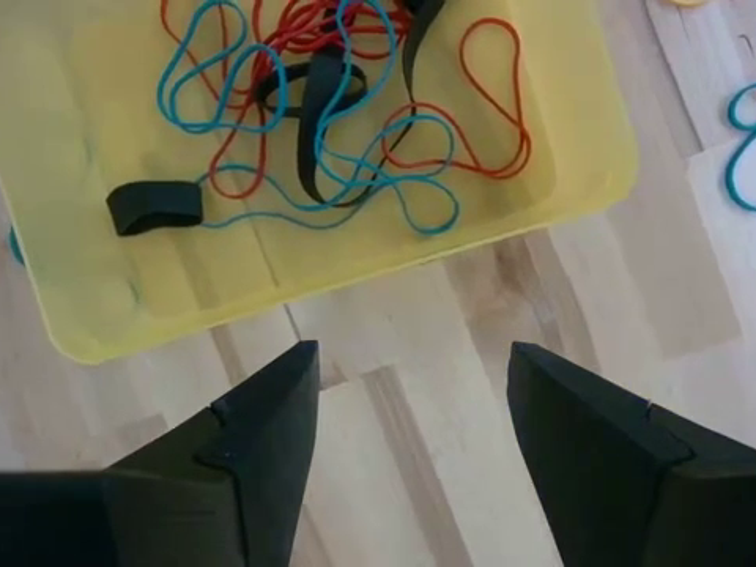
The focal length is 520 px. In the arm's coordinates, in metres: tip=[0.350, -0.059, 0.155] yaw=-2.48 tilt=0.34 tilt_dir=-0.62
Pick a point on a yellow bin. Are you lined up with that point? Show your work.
Yellow bin: at (63, 57)
Spot straight below the gripper: (425, 307)
Gap right in the image ≈ -0.195 m
Gap up in the image ≈ 0.133 m
Image right, in the arm's axes = (cos(yaw), sin(yaw)) = (cos(-2.48), sin(-2.48)) = (-0.789, -0.614)
Image up, in the arm's axes = (-sin(yaw), cos(yaw)) = (0.614, -0.789)
Move = gap right × image right + gap up × image up = -0.195 × (-0.789, -0.614) + 0.133 × (0.614, -0.789) = (0.236, 0.015) m
Goal = tip + move = (0.350, -0.059) + (0.236, 0.015) = (0.586, -0.044) m
Distance to move = √(0.236² + 0.015²) = 0.236 m
Lined up (within 0.02 m)? 0.236 ≥ 0.02, so no
